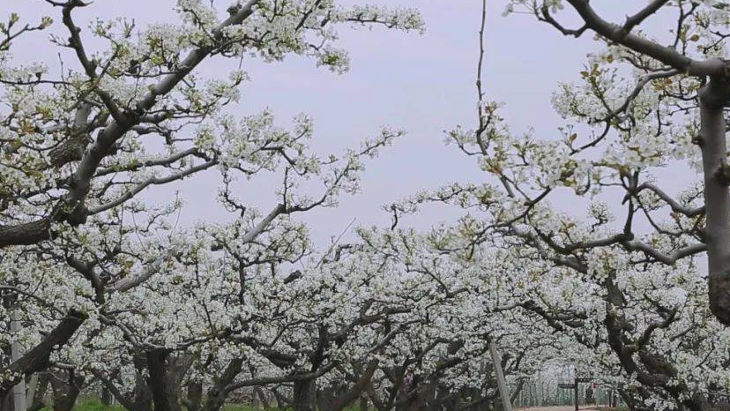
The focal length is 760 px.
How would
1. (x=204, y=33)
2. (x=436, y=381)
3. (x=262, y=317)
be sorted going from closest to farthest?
1. (x=204, y=33)
2. (x=262, y=317)
3. (x=436, y=381)

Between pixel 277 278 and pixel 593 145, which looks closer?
pixel 593 145

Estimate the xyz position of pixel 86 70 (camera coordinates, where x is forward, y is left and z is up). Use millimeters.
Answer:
(5864, 2157, 1042)

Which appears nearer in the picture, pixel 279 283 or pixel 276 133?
pixel 276 133

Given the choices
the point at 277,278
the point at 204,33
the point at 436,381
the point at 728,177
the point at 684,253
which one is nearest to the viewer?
the point at 728,177

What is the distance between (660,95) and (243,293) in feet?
21.9

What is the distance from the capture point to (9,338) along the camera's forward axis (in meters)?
11.1

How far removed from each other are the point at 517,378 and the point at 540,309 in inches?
937

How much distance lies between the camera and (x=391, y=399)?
18937mm

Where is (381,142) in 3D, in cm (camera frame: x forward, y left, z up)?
(1063, -23, 88)

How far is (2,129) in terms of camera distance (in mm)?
5401

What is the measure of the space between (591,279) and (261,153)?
4.71 meters

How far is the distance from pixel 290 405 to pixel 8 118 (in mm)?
29547

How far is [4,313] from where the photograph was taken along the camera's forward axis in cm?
1239

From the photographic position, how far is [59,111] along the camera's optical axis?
6.26m

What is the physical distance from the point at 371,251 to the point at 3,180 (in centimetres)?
931

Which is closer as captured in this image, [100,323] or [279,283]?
[100,323]

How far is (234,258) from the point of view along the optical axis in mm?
10742

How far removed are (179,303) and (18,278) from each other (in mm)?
2276

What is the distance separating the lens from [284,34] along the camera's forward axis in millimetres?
5762

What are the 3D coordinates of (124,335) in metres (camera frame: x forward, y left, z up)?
(9.88, 3.13, -1.69)

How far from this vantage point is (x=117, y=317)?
10.2 meters

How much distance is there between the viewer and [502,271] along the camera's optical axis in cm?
1416
